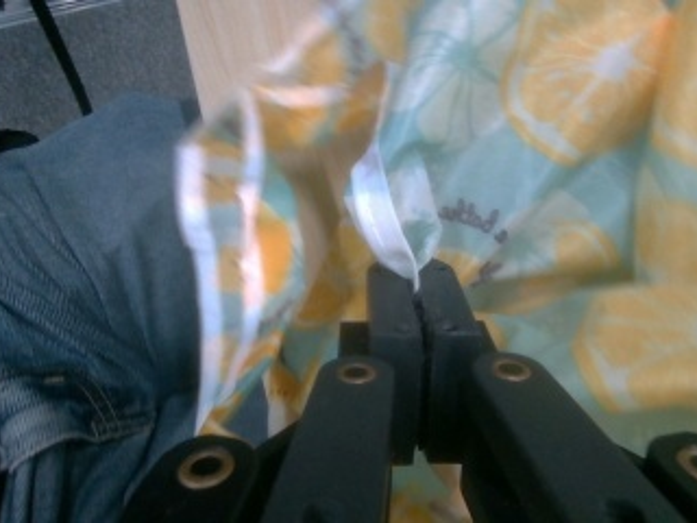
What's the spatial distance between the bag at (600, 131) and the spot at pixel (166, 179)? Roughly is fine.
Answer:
24 centimetres
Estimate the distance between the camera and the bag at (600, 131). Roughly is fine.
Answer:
16 centimetres
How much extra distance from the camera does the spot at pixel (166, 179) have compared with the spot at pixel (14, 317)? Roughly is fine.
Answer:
5 centimetres
